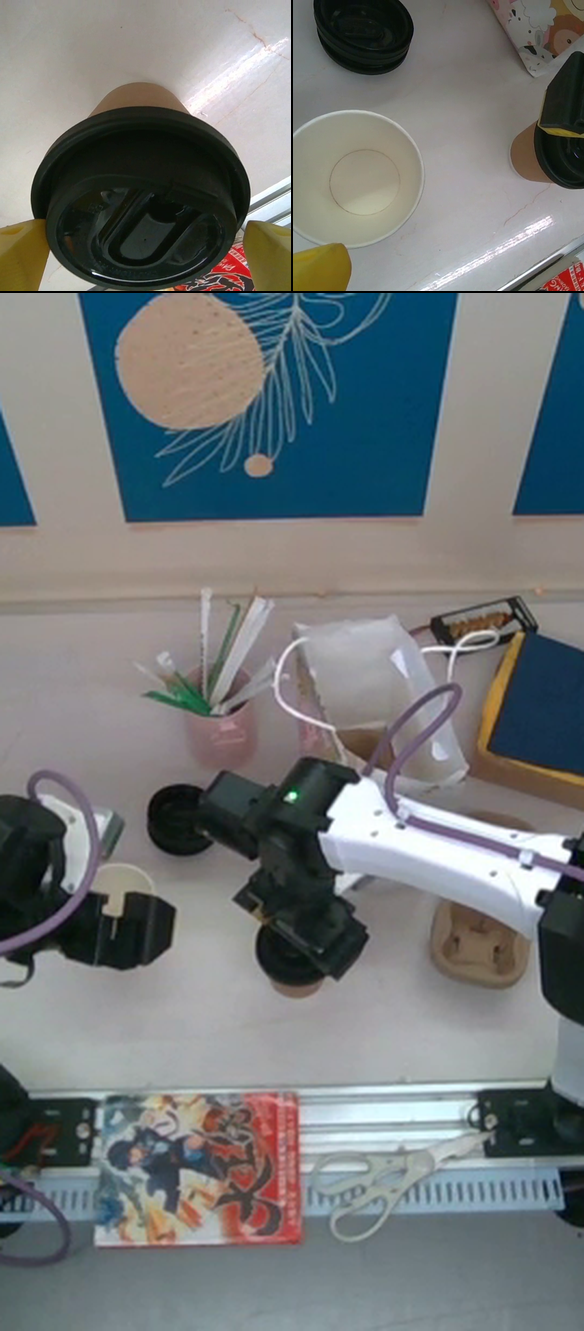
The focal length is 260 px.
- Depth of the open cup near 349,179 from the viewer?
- 243 millimeters
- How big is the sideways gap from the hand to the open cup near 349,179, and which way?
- left: 121 millimeters
